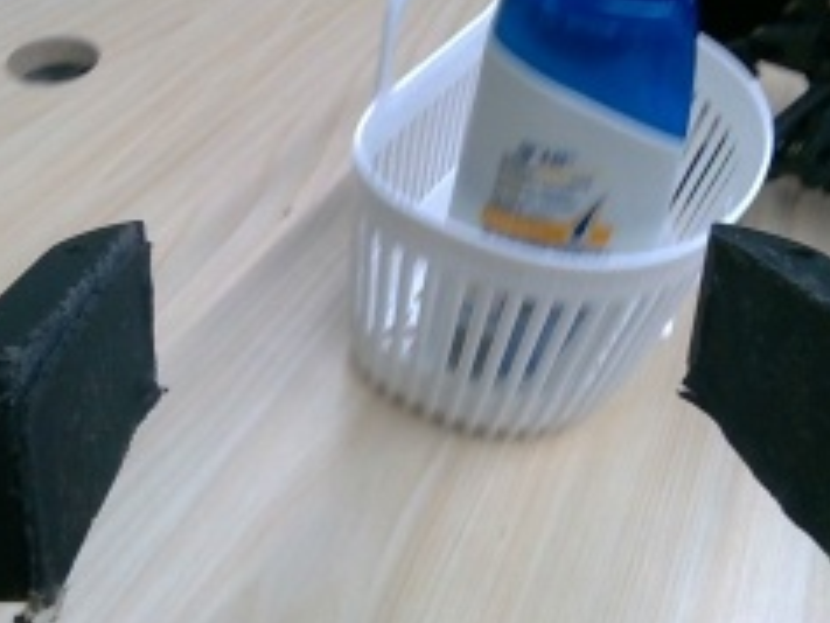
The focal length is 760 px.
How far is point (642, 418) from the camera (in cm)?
28.4
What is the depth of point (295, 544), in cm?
24.1
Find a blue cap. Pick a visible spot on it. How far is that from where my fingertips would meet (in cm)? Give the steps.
Where the fingertips would meet: pixel (422, 267), depth ≈ 11.4 cm
Blue cap: pixel (597, 12), depth ≈ 16.1 cm
Forward = object depth − fingertip depth = 16.1 − 11.4 = 4.7 cm
Right of the fingertips ≈ 4.1 cm
Down from the fingertips ≈ -5.1 cm
Total distance = √(forward² + right² + down²) = √(4.7² + 4.1² + (-5.1)²) = 8.1 cm
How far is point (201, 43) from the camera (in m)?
0.44
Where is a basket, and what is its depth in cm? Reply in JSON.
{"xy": [509, 330], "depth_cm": 22.3}
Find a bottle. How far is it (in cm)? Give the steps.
Pixel: (576, 127)
Edges: (480, 72), (689, 114)
Span in the image = √((689 − 480)² + (114 − 72)²) = 213 px
True span ≈ 5.0 cm
Depth = focal length × true span ÷ span in the image = 760 × 5.0 ÷ 213 = 17.8 cm
